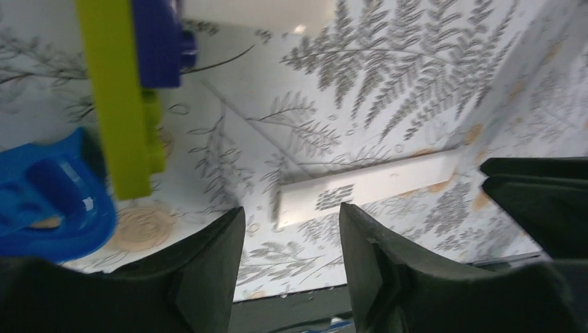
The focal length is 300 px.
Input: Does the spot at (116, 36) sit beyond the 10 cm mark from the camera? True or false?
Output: False.
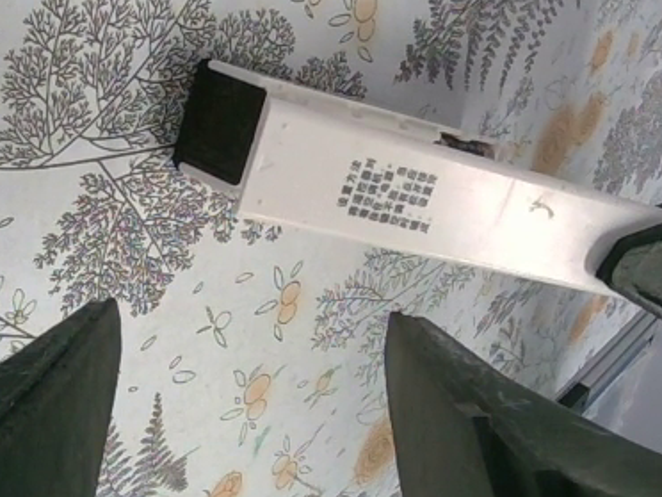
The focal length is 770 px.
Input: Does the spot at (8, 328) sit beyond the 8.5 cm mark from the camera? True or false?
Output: True.
